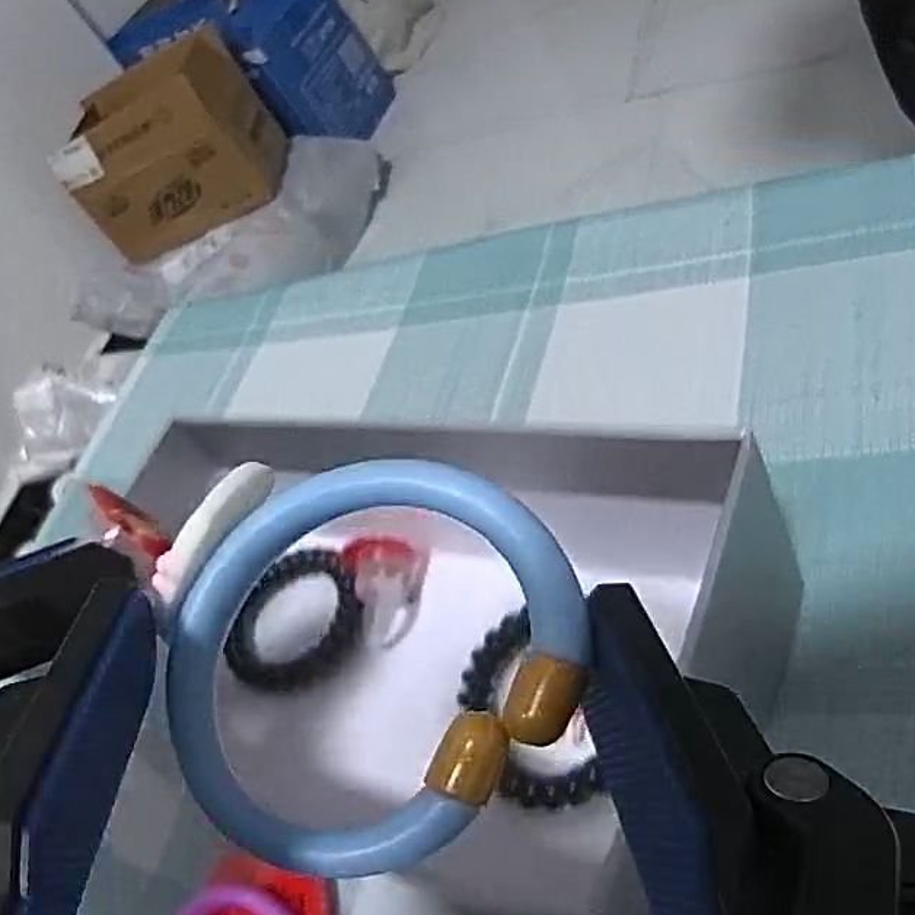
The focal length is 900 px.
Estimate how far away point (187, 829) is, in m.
0.240
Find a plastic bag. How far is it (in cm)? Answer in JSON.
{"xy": [332, 179], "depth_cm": 125.2}
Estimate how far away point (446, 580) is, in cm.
25.6
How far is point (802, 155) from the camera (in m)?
0.927
